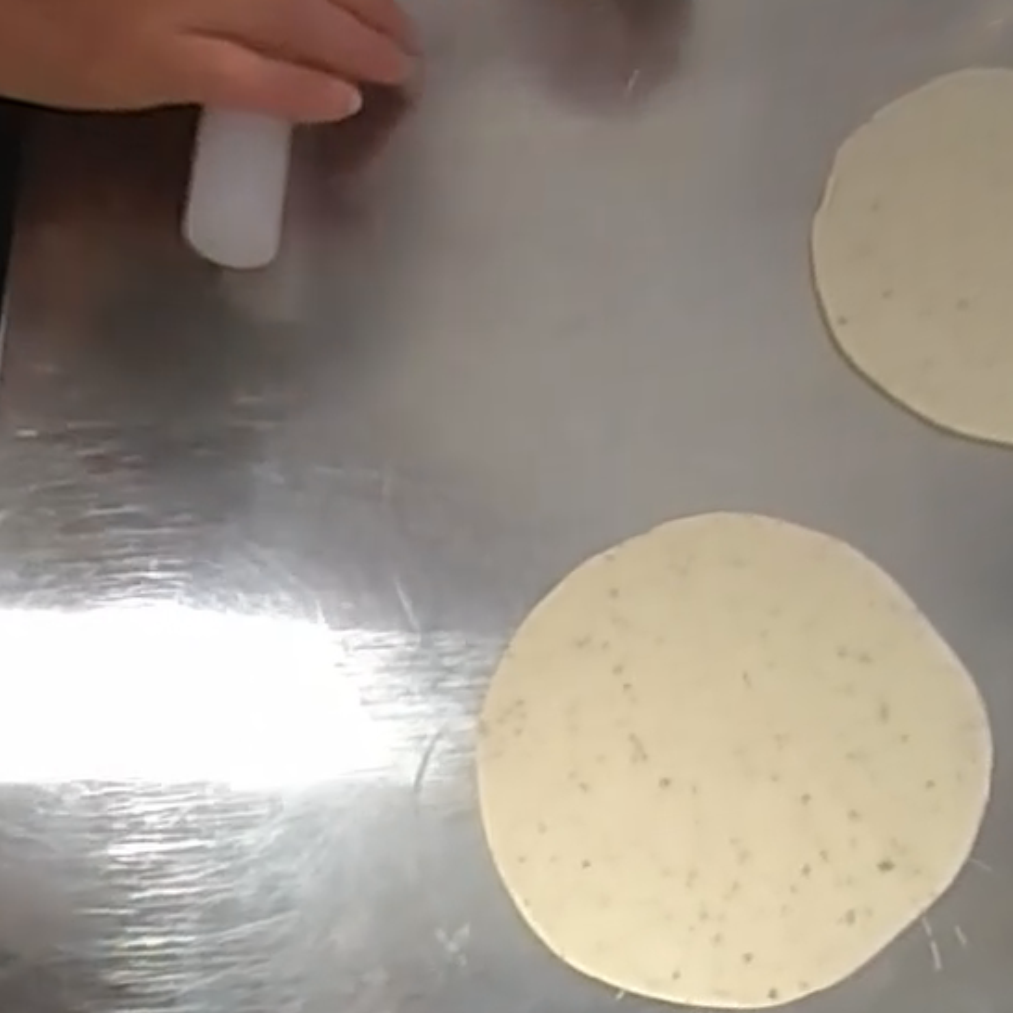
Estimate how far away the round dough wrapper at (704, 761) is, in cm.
32.0
